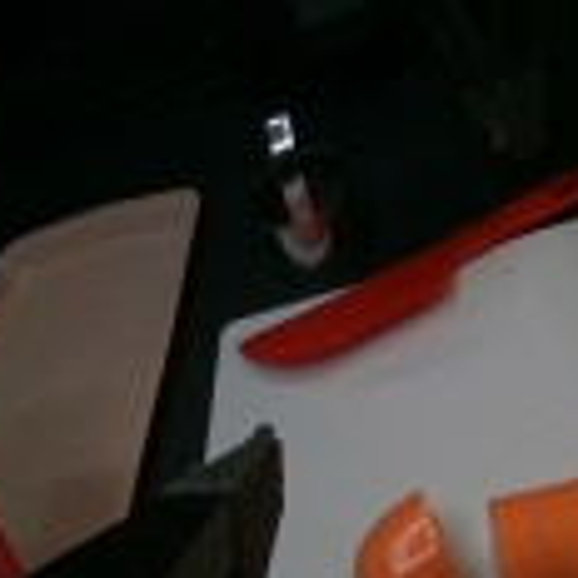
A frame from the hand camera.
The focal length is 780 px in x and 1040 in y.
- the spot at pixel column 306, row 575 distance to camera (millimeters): 341
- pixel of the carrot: column 416, row 570
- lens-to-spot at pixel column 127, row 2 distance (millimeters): 741
